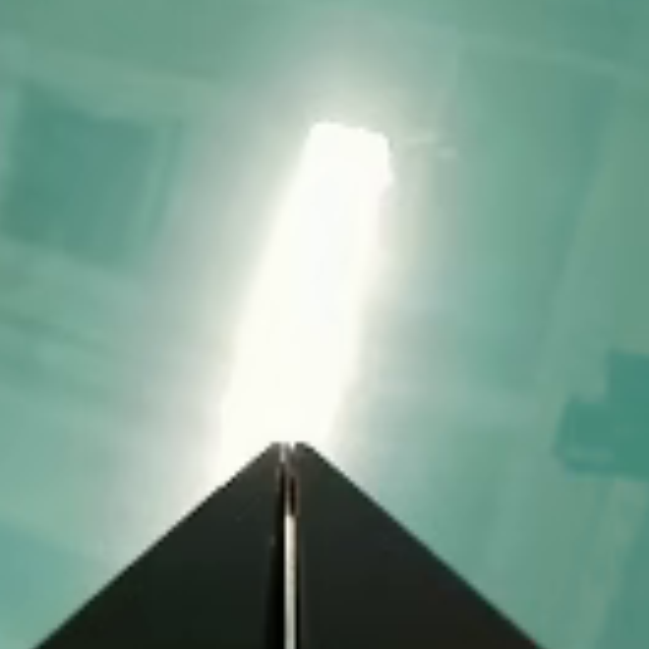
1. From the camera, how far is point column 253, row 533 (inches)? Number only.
5.2
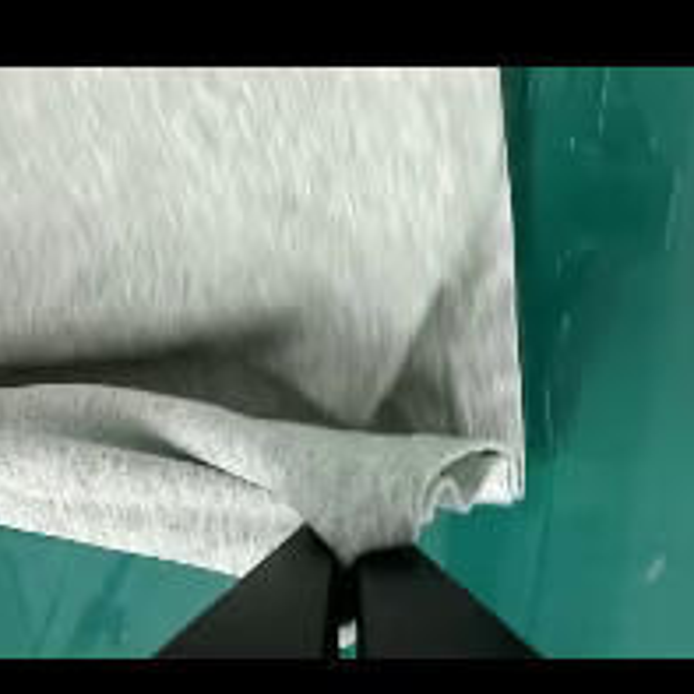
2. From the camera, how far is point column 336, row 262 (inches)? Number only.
8.4
